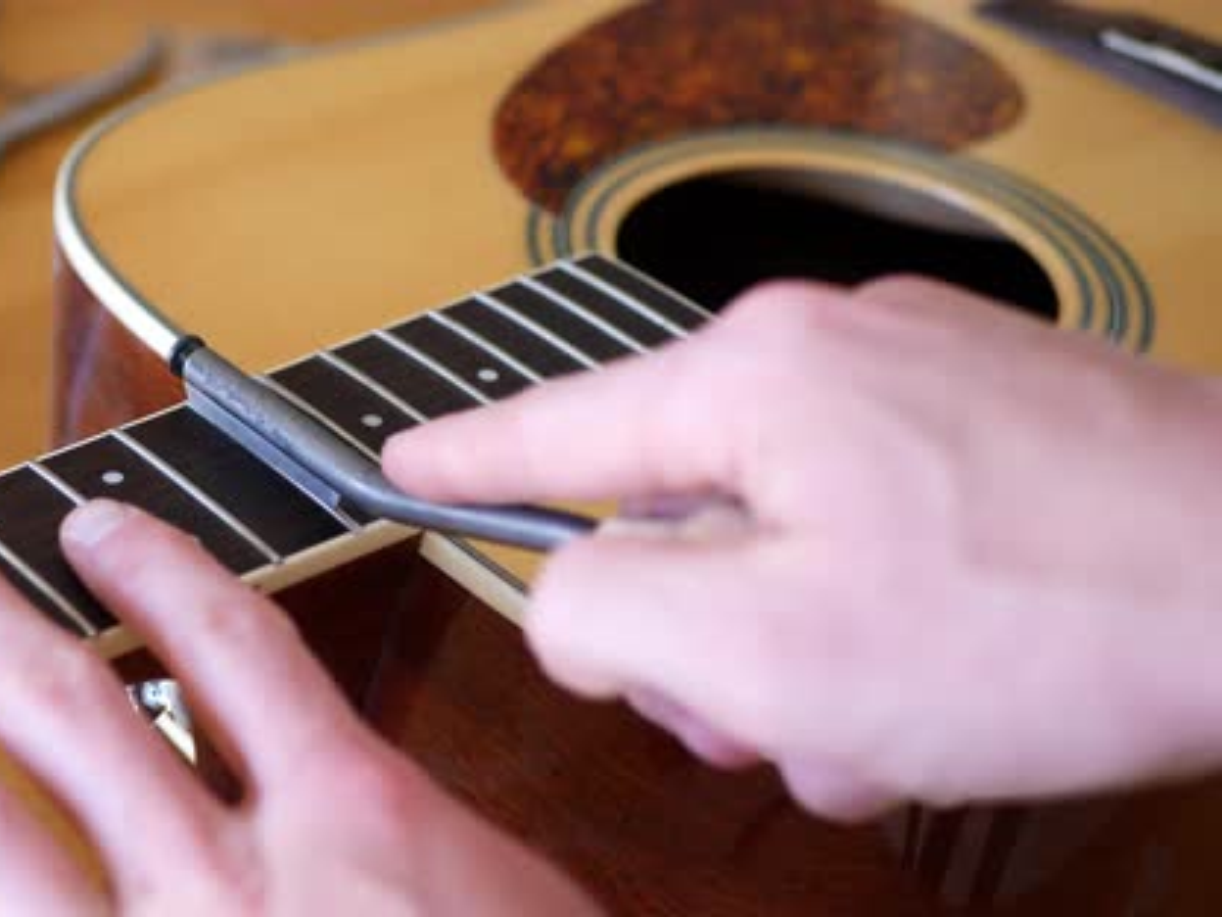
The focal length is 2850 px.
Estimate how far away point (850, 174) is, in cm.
70.3
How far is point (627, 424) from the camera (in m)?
0.45
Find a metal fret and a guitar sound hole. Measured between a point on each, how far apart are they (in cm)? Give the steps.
Metal fret: at (198, 495), depth ≈ 52.8 cm
Guitar sound hole: at (818, 239), depth ≈ 72.1 cm
Gap across the image ≈ 15.9 cm
Depth gap = 72.1 − 52.8 = 19.3 cm
Straight-line distance = √(gap across the image² + depth gap²) = √(15.9² + 19.3²) = 25.0 cm
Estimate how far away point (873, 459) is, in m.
0.42
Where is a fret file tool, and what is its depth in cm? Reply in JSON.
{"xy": [345, 459], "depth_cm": 52.1}
